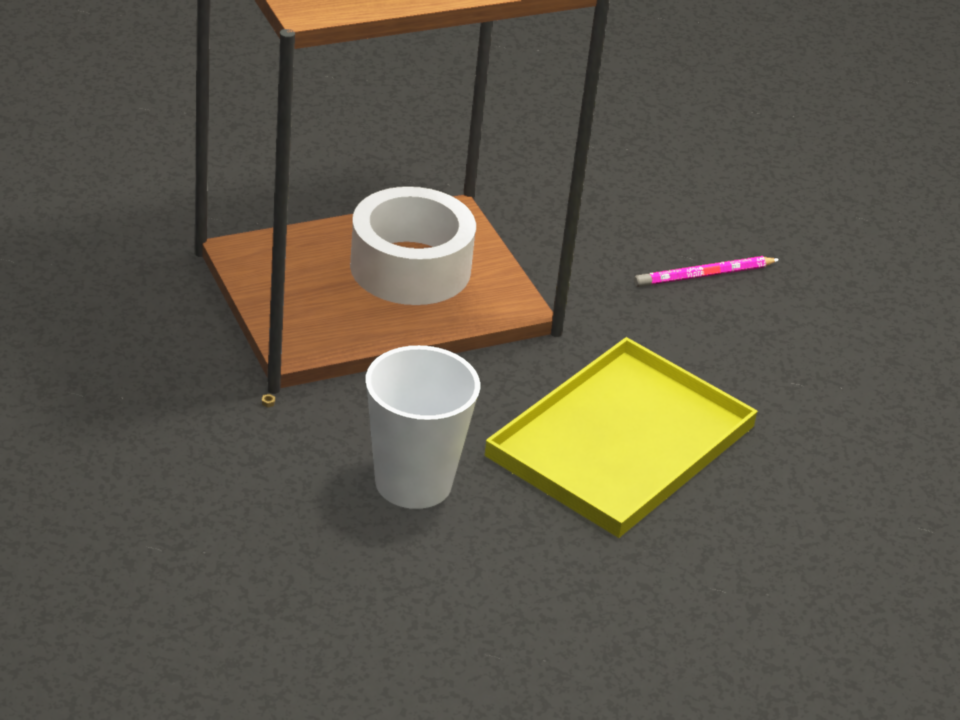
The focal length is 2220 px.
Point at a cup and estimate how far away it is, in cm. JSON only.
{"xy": [414, 441], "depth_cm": 162.6}
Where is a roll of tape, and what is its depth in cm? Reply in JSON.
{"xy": [408, 265], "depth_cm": 182.7}
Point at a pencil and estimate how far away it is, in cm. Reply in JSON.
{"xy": [702, 271], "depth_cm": 193.8}
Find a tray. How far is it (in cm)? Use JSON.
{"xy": [620, 436], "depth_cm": 176.3}
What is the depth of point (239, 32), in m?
2.195
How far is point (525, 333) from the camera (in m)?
1.849
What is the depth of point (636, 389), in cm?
181.0
